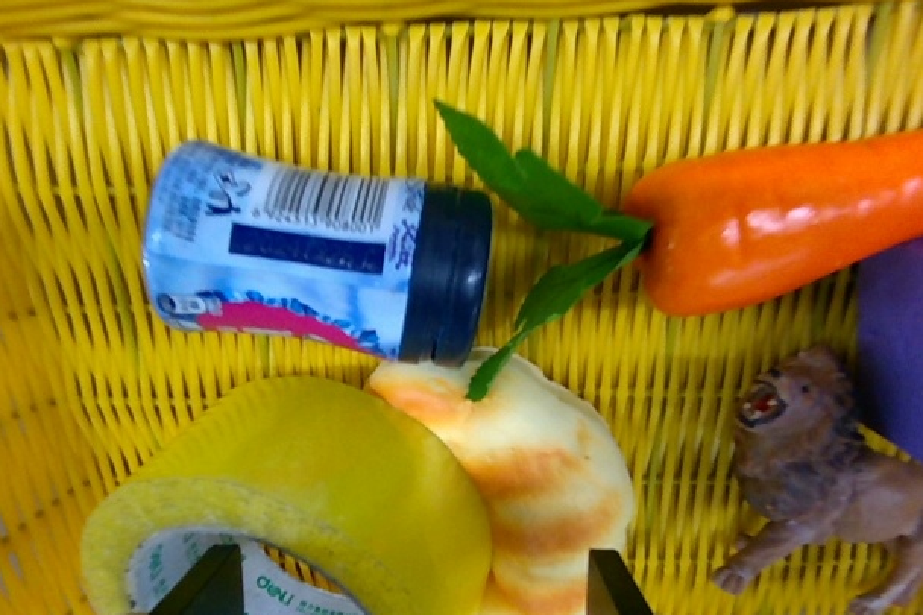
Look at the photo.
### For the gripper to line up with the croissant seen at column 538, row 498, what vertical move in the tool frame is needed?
Up: 1.6 centimetres

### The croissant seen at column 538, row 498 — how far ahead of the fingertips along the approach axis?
0.6 centimetres

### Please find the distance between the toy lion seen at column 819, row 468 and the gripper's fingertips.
11.9 centimetres

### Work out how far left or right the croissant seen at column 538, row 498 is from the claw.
Right: 3.4 centimetres

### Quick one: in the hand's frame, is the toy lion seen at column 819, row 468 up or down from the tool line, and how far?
Up: 2.4 centimetres

